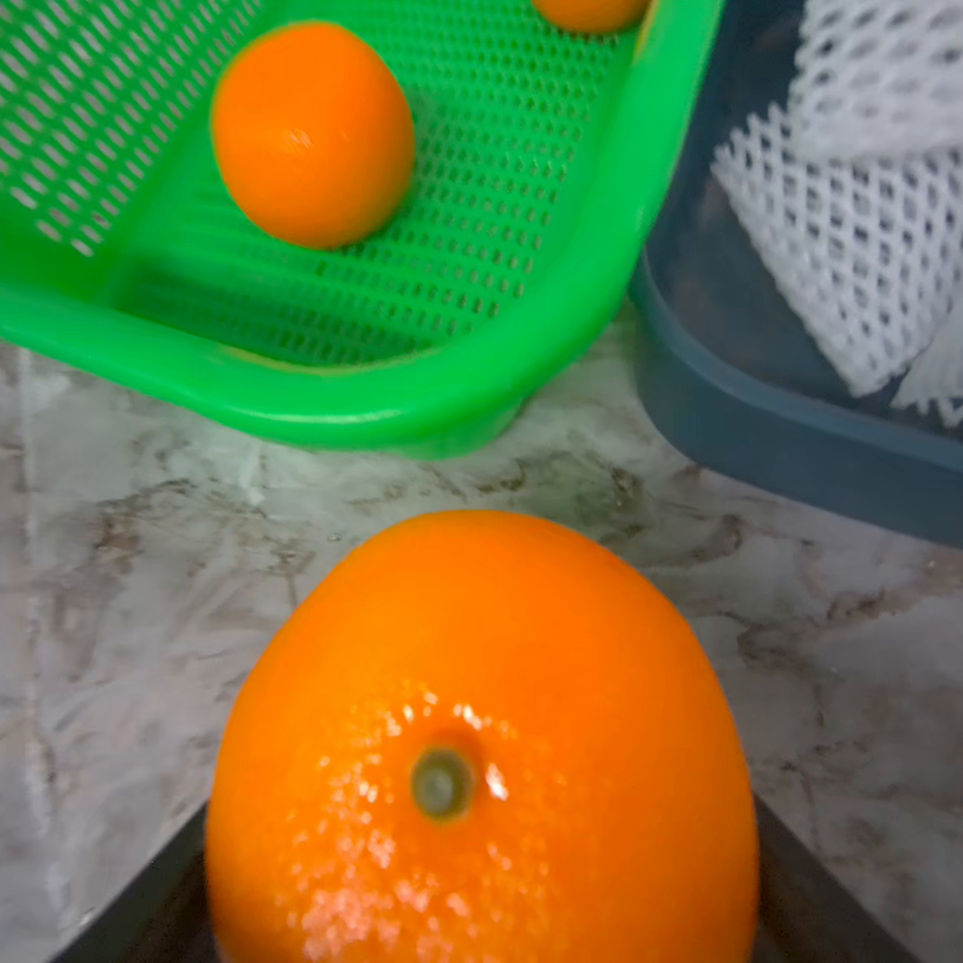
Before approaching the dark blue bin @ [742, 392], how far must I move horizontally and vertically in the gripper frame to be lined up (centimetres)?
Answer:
The in-plane displacement from the gripper axis to the dark blue bin @ [742, 392] amounts to 5.7 cm to the right and 5.0 cm up.
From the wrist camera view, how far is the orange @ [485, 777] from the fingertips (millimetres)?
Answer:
approx 43 mm
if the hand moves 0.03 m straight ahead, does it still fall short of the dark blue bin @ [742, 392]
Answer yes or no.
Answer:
Yes.
